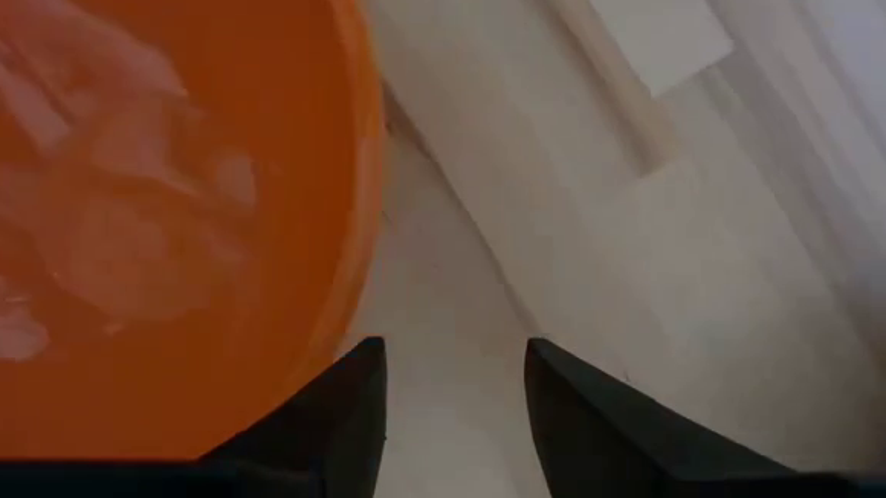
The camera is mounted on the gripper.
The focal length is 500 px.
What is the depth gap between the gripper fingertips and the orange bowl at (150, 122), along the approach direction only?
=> In the pointing direction, the distance still to close between the jaws and the orange bowl at (150, 122) is 123 millimeters.
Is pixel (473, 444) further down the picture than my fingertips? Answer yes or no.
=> Yes.
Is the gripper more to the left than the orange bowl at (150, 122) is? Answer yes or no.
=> no
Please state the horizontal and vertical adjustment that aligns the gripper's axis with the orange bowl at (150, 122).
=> To center the orange bowl at (150, 122) on the tool axis, the gripper moves 122 millimeters left and 40 millimeters up.
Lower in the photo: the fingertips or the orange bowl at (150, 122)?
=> The fingertips are lower in the photo.
